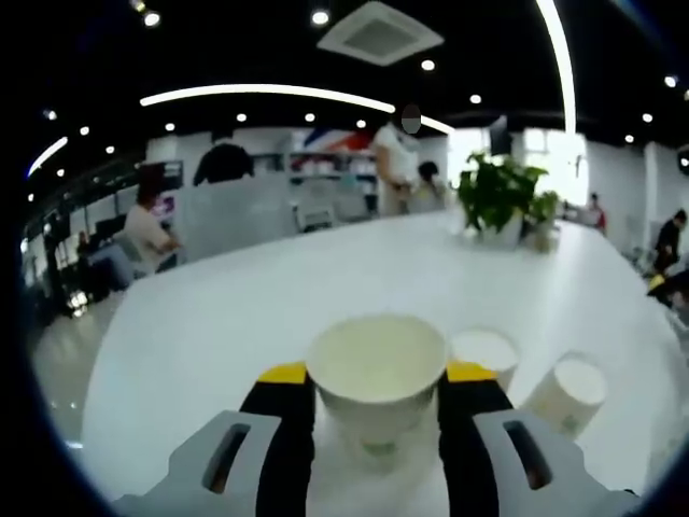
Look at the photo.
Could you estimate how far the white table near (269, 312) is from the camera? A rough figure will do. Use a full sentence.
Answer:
The white table near (269, 312) lies at roughly 343 millimetres from the camera.
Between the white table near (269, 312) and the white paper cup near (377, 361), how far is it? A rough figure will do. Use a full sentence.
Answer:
As the crow flies, the white paper cup near (377, 361) to the white table near (269, 312) is 300 millimetres.
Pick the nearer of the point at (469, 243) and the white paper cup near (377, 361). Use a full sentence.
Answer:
Between the point at (469, 243) and the white paper cup near (377, 361), the lens is nearest to the white paper cup near (377, 361).
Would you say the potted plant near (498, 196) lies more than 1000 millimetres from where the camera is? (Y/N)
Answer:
N
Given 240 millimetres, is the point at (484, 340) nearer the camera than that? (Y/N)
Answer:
Y
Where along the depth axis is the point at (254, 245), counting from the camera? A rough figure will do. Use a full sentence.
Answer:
From the lens, the point at (254, 245) is about 773 millimetres away.
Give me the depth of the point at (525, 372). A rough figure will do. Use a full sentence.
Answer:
Along the camera's viewing axis, the point at (525, 372) is 194 millimetres out.
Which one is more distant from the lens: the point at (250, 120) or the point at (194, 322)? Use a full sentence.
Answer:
For the point at (250, 120) versus the point at (194, 322), the deeper object is the point at (250, 120).
